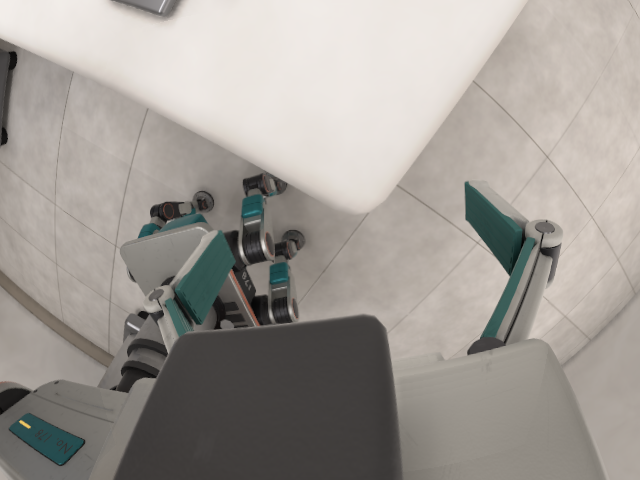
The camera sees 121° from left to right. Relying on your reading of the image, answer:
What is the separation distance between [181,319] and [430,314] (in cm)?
151.6

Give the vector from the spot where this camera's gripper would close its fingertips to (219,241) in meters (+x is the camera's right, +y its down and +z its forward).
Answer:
(-0.072, 0.011, 0.000)

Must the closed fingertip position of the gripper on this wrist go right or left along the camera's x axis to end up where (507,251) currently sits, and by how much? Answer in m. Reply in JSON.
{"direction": "right", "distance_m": 0.068}

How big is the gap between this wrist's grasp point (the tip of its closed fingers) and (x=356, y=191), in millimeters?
244

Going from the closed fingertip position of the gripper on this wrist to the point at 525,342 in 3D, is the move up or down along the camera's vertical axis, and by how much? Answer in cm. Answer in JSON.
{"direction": "down", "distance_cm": 2.9}

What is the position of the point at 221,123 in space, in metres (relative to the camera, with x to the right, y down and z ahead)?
(-0.132, -0.156, 0.370)

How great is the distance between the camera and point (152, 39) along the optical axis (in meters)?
0.303

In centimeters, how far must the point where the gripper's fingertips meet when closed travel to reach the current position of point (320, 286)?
124.1

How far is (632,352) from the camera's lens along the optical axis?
3.852 feet

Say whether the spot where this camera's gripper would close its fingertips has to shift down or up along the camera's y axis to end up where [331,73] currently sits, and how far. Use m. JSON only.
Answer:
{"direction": "up", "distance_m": 0.192}

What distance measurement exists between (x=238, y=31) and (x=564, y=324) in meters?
2.222

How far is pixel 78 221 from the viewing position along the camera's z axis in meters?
1.304

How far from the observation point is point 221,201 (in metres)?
1.202

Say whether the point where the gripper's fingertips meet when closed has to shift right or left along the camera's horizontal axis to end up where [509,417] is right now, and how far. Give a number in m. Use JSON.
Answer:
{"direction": "right", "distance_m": 0.017}

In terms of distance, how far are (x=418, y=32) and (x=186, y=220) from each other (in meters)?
0.684

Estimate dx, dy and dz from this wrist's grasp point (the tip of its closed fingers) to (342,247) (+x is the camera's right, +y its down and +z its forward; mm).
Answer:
(82, 41, 1106)

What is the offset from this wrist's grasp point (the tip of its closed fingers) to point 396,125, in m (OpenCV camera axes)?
(0.084, -0.135, 0.183)

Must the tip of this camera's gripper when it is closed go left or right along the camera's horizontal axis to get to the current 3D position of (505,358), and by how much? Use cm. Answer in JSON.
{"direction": "right", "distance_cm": 2.0}

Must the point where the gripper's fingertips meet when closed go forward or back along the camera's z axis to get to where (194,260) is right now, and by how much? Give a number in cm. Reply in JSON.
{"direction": "back", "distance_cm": 2.2}

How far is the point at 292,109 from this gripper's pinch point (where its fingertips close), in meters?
0.242
